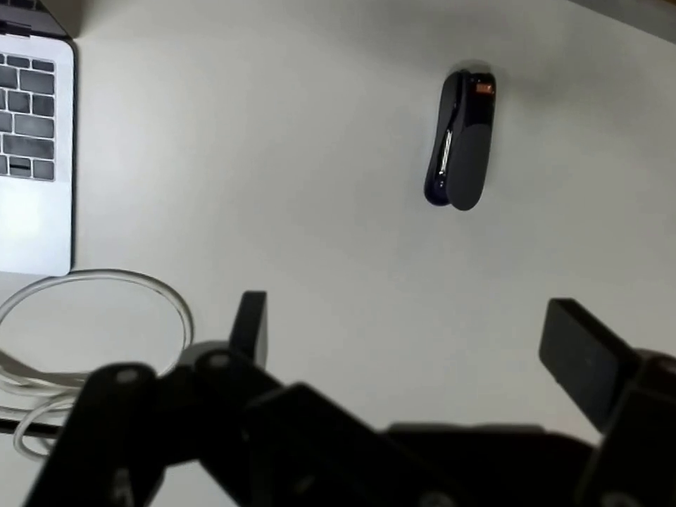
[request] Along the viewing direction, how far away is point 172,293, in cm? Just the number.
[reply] 52.5
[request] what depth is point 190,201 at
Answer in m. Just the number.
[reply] 0.497
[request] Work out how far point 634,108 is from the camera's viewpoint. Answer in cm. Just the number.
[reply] 56.7
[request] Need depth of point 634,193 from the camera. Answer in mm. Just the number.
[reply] 605
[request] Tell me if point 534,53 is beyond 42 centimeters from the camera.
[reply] Yes
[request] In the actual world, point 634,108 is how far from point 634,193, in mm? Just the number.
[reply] 97
